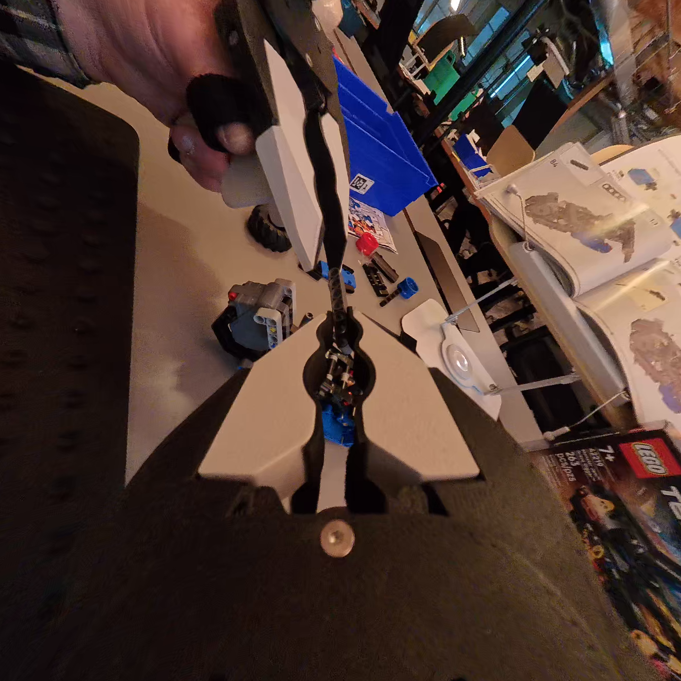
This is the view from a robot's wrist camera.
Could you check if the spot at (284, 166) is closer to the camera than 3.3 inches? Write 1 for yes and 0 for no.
0
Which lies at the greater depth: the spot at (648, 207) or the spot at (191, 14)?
spot at (648, 207)
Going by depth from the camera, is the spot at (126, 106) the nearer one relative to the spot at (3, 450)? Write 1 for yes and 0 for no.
0
